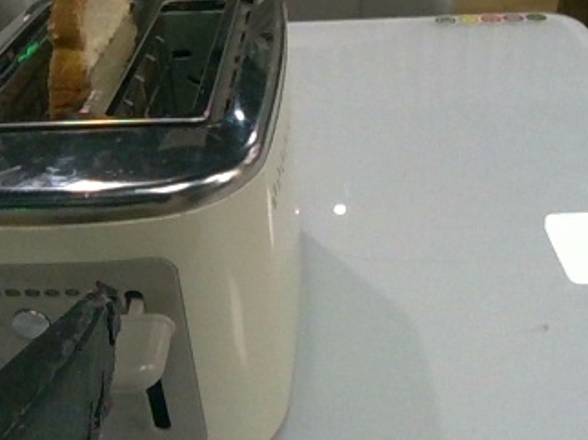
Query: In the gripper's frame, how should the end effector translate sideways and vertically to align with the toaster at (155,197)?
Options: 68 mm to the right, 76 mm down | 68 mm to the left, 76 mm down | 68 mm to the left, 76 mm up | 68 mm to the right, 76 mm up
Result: 68 mm to the left, 76 mm down
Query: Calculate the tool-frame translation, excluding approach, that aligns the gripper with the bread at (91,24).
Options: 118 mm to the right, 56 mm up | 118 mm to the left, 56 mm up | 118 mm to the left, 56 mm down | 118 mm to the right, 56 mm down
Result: 118 mm to the left, 56 mm down
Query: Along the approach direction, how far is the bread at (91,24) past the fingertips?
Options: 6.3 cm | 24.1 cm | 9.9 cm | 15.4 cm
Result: 24.1 cm
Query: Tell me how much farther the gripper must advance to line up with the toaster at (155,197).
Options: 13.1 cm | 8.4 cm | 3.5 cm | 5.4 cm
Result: 13.1 cm
